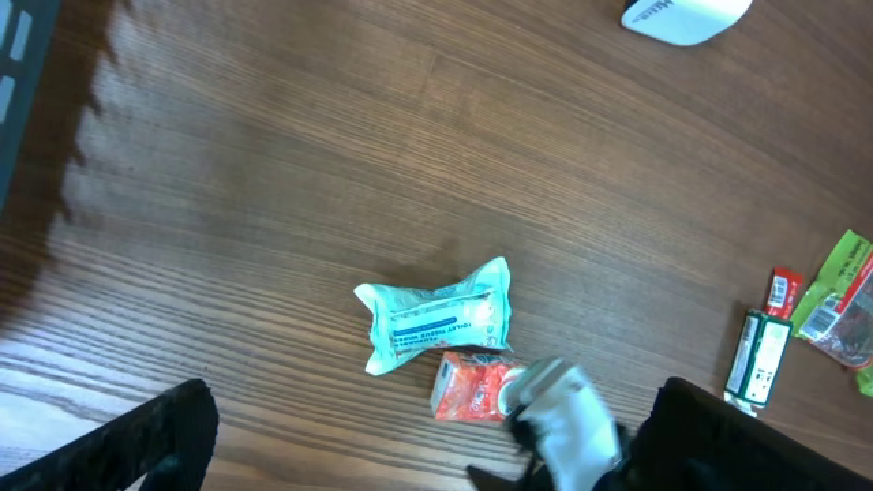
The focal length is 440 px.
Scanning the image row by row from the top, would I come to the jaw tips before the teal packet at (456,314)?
No
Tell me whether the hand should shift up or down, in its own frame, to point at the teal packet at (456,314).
Down
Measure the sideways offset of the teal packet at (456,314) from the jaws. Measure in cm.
Right 1.4cm
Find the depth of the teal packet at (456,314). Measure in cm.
Approx. 33.6cm
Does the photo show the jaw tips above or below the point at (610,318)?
Below
